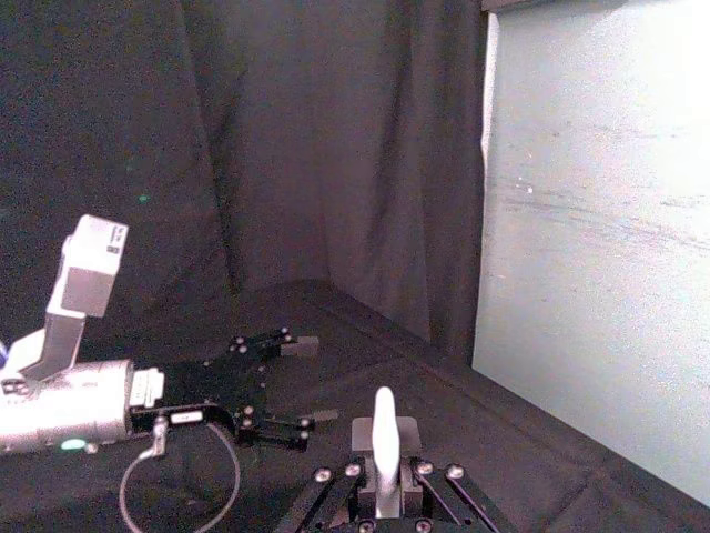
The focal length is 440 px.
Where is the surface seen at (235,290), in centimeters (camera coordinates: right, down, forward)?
(-21.1, 4.2, 77.6)

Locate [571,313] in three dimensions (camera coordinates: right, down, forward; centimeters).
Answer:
(37.4, 8.0, 74.8)

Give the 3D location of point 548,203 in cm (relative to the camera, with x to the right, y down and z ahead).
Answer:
(32.7, -10.6, 73.2)

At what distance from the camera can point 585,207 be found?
68.3 centimetres

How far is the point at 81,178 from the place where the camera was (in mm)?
606

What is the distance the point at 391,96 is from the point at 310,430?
1.910 ft

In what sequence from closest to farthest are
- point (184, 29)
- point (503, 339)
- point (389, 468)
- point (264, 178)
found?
point (389, 468) → point (184, 29) → point (264, 178) → point (503, 339)

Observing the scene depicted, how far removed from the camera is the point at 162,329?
0.692m

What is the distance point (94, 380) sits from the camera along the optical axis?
296 millimetres

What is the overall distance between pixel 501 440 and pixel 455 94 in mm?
561

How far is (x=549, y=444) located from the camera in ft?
1.469

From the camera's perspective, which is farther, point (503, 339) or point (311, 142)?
point (503, 339)

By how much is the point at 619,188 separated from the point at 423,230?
13.14 inches

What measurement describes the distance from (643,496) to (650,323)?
1.108 feet

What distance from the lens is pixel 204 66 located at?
630 millimetres

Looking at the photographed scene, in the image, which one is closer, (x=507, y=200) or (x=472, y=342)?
(x=507, y=200)

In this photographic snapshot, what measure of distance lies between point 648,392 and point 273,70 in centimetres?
76.9

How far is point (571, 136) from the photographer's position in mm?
672

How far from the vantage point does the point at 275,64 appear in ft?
2.204

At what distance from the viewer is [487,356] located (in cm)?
93.3

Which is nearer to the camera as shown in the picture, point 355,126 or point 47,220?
point 47,220

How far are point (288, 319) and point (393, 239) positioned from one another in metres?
0.271

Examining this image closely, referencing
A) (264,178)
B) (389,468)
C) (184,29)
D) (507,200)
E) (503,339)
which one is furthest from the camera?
(503,339)
